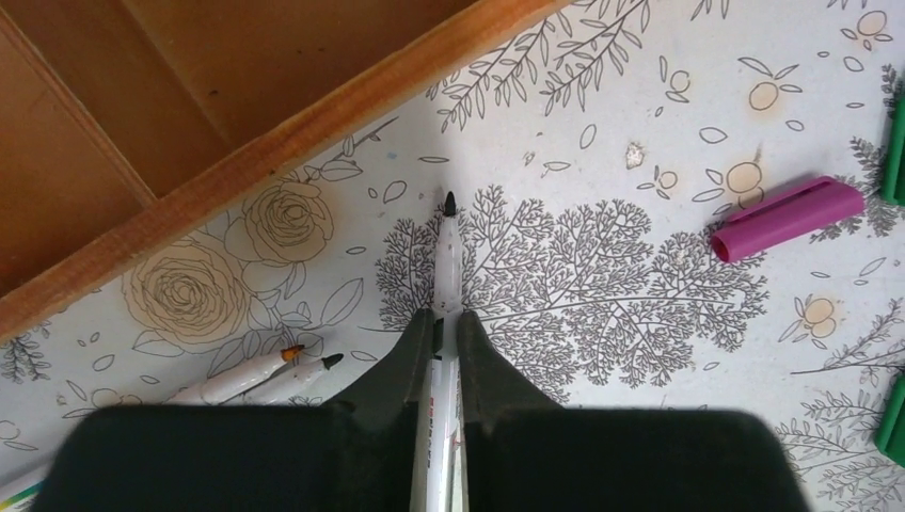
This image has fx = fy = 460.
Checking: how far is the magenta cap at (x=819, y=203) from the white pen at (x=211, y=392) (cm)?
Measured point to point, the magenta cap at (x=819, y=203) and the white pen at (x=211, y=392) are 19.8 cm apart.
Estimate the magenta cap's real width, not how big it looks in the image. Report lengths in cm.
A grasp on the magenta cap requires a jaw opening of about 1.3 cm.
